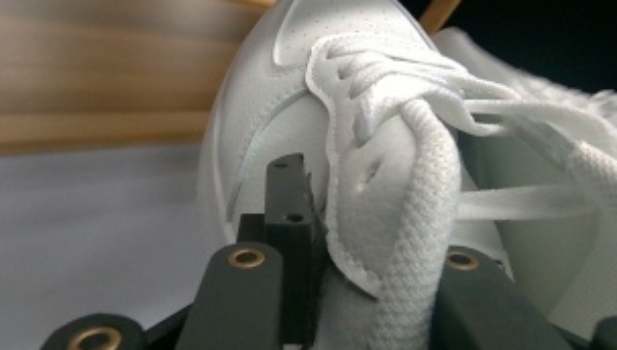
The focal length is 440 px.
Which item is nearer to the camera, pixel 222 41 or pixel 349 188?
pixel 349 188

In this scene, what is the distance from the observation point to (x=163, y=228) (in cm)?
23.2

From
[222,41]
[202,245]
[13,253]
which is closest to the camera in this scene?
[13,253]

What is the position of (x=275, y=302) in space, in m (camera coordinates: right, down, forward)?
(-0.005, 0.019, 0.066)

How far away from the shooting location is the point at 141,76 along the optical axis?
309 mm

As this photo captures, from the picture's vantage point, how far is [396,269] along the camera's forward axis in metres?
0.076

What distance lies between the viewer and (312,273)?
87 millimetres

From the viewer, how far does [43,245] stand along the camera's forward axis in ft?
0.638

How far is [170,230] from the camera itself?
0.765ft

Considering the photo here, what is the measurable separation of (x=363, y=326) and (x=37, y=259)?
0.551ft

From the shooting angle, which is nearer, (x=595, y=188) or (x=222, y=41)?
(x=595, y=188)

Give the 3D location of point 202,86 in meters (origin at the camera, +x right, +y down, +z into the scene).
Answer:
(-0.080, -0.066, 0.336)

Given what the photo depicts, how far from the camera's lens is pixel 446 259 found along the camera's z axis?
8.0cm

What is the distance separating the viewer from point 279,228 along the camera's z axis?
0.086 m

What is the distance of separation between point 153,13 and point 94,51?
0.091 m

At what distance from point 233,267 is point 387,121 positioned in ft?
0.175

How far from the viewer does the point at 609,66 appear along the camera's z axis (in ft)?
3.629

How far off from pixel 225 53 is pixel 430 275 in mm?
346

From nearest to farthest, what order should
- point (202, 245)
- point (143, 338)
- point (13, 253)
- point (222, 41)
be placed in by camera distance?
point (143, 338)
point (13, 253)
point (202, 245)
point (222, 41)

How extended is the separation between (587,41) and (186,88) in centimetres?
115.5

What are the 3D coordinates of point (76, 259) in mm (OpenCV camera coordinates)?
(-106, 39, 197)

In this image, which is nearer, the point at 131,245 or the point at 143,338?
the point at 143,338

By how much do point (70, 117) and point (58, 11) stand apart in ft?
0.388
